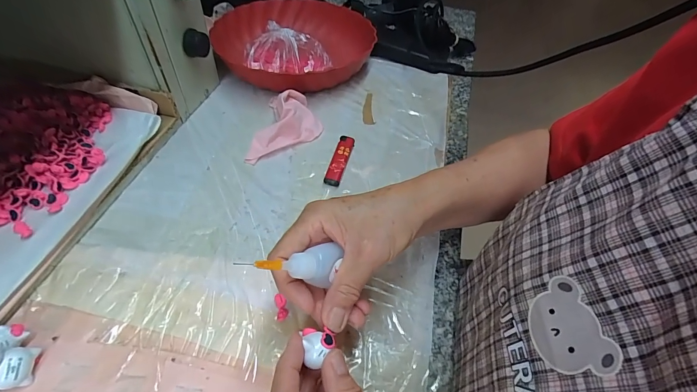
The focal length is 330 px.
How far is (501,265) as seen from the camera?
24.5 cm

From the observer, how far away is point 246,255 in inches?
12.46

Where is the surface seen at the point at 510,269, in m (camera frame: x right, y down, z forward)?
(0.112, 0.051, 0.231)

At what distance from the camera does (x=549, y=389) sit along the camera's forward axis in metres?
0.18

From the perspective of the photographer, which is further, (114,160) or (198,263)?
(114,160)

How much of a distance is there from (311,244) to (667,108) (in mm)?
238

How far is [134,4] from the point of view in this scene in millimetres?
323

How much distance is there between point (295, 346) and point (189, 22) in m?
0.39

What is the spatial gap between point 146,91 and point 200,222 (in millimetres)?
181

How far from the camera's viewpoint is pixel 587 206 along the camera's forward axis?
0.671ft

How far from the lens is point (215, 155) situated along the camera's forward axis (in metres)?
0.40

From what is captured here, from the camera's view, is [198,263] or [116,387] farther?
[198,263]

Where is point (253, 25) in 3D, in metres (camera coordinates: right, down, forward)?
(-0.163, -0.292, 0.571)

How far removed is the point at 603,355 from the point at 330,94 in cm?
42.6

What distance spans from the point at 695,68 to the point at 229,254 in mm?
359

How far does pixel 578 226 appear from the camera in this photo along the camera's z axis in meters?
0.20

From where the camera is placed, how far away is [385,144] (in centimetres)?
43.1

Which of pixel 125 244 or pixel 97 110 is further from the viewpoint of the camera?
pixel 97 110

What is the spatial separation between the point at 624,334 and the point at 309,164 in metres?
0.31

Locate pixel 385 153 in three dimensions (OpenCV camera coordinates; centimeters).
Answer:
(4.6, -5.4, 42.1)

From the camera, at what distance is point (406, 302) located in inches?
11.87

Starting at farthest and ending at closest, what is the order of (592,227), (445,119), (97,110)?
(445,119)
(97,110)
(592,227)

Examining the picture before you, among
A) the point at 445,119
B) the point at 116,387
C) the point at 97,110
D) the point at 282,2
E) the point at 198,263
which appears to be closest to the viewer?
the point at 116,387
